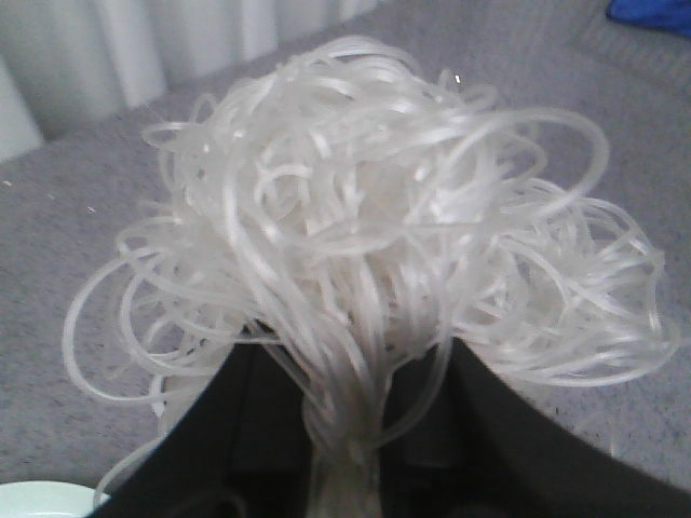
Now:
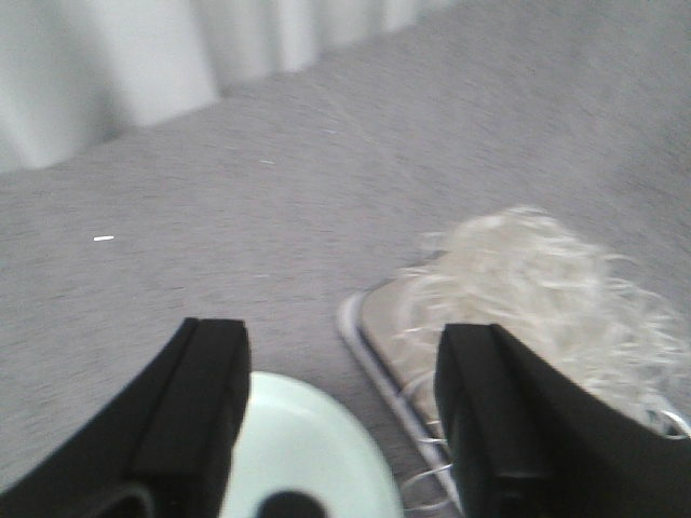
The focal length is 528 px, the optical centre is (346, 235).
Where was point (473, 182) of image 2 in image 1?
hidden
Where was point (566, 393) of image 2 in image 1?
on the gripper
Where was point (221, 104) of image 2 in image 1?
[41, 145]
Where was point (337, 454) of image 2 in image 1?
out of view
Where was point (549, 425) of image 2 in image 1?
on the gripper
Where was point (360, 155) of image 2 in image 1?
hidden
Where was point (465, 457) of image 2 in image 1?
on the gripper
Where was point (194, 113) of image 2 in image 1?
[7, 159]
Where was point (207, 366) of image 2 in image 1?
on the gripper
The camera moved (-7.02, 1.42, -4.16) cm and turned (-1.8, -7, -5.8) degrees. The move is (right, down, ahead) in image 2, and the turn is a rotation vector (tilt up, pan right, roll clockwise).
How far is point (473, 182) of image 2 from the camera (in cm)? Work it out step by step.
Match in image 1: hidden, so can't triangulate
Estimated depth ≈ 46.5 cm
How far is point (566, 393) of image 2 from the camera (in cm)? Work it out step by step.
Match in image 1: it moves with the camera, so can't triangulate
Estimated depth ≈ 8.2 cm
